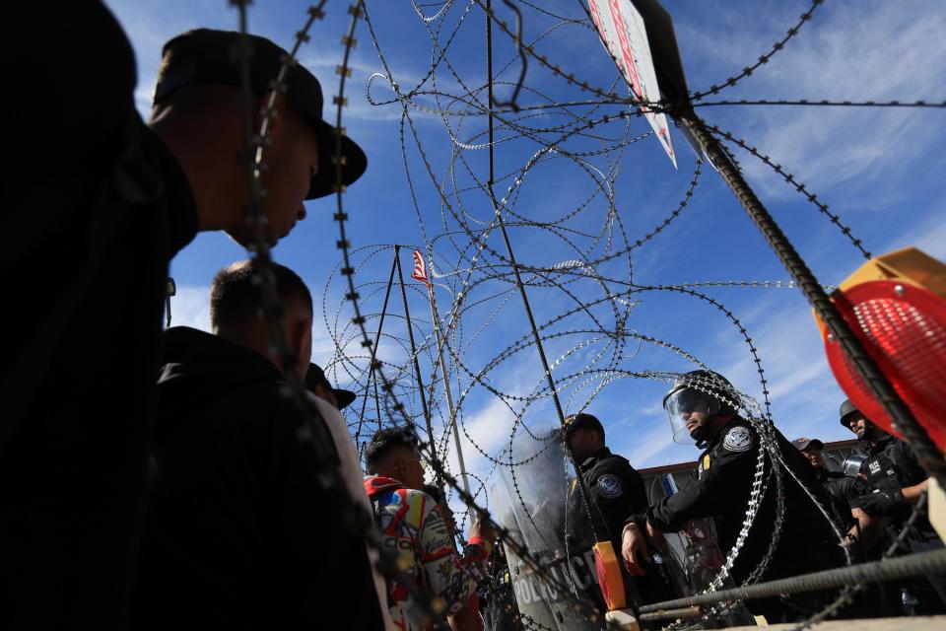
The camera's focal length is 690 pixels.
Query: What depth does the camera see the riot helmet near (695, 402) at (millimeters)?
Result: Roughly 2348mm.
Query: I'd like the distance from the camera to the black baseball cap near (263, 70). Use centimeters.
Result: Roughly 84.1cm.
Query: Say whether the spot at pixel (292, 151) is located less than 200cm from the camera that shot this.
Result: Yes.
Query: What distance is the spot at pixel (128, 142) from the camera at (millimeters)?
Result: Roughly 637mm.
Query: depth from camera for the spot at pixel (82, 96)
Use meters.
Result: Roughly 0.611m.
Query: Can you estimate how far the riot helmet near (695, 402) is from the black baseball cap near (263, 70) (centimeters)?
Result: Roughly 191.3cm.
